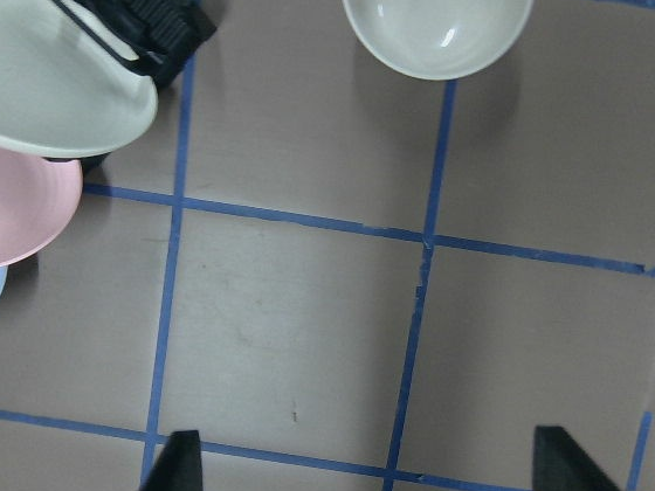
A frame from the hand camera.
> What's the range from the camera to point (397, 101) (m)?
Its depth is about 0.503 metres.
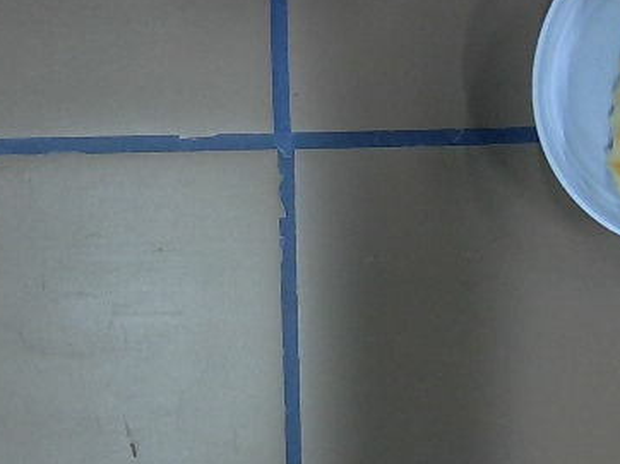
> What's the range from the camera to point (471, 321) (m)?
Its depth is about 0.496 metres.
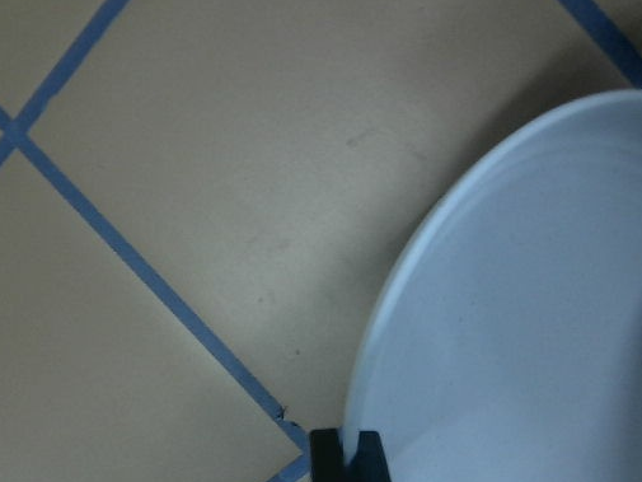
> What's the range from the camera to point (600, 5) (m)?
Its depth is about 0.239 metres.
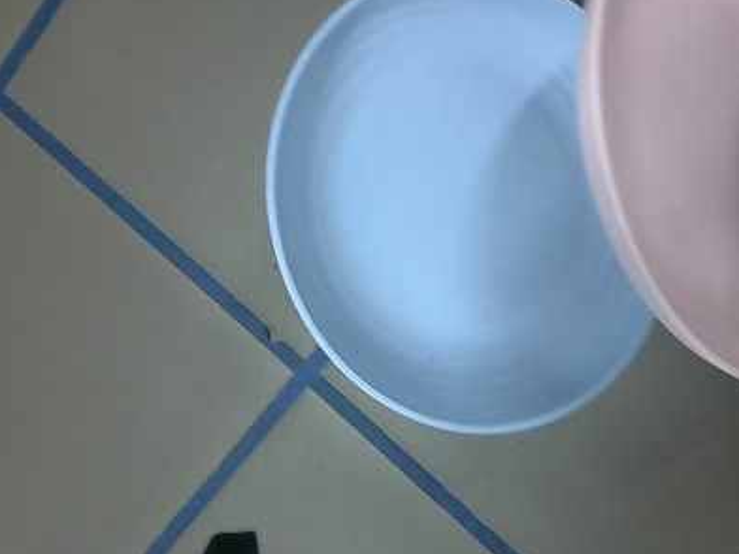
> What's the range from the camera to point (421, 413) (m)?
Its depth is about 0.403 metres.
